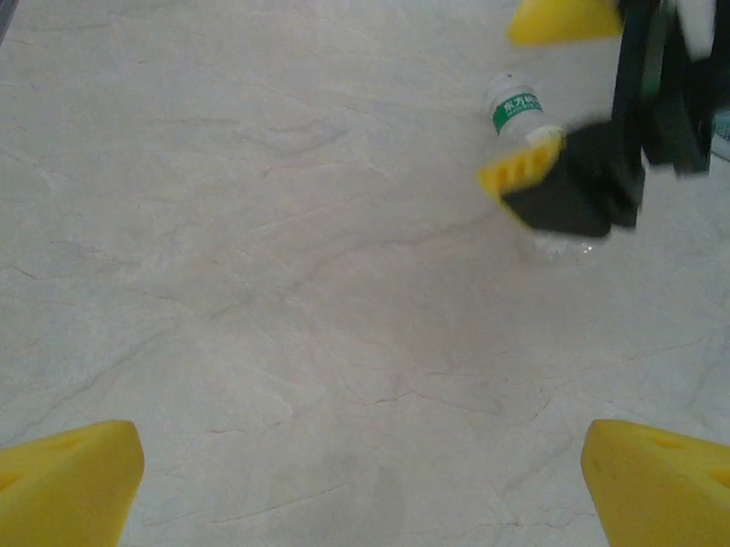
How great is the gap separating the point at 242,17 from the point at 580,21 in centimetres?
33.9

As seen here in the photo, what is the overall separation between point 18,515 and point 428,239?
32.1 cm

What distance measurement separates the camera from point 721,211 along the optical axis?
38.6 centimetres

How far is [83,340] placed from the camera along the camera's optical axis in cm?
31.2

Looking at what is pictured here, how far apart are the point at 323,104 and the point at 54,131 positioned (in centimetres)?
23.4

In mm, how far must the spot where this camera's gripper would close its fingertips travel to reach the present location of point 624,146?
150

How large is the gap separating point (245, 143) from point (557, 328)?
296 mm

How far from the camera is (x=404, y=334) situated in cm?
32.6

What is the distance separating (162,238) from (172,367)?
0.103 metres

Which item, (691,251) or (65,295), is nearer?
(65,295)

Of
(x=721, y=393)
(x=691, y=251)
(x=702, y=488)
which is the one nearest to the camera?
(x=702, y=488)

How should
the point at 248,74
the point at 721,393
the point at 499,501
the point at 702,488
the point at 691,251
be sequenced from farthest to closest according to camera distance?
the point at 248,74
the point at 691,251
the point at 721,393
the point at 499,501
the point at 702,488

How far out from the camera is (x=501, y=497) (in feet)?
0.935

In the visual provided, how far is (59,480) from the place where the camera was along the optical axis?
0.069 m

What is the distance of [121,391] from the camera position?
11.78 inches

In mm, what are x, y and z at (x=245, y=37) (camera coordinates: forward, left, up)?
(441, 112, 236)

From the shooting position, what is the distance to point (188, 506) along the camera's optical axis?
0.274m

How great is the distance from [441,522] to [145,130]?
15.12 inches

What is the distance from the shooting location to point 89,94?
401 mm

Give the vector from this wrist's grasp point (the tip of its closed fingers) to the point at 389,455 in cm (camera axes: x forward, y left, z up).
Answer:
(19.9, -1.9, -8.3)

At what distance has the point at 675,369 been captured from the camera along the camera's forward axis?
1.069ft

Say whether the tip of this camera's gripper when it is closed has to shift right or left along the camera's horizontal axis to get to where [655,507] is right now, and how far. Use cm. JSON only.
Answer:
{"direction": "right", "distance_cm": 4.7}

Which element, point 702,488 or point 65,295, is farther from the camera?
point 65,295

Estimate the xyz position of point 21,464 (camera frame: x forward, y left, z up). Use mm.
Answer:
(71, 54, -30)

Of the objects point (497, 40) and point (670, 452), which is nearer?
point (670, 452)

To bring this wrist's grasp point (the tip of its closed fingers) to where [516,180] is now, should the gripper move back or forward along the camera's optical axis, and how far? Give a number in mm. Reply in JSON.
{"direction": "forward", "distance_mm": 113}

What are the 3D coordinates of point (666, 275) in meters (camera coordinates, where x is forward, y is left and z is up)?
(0.357, -0.248, 0.000)
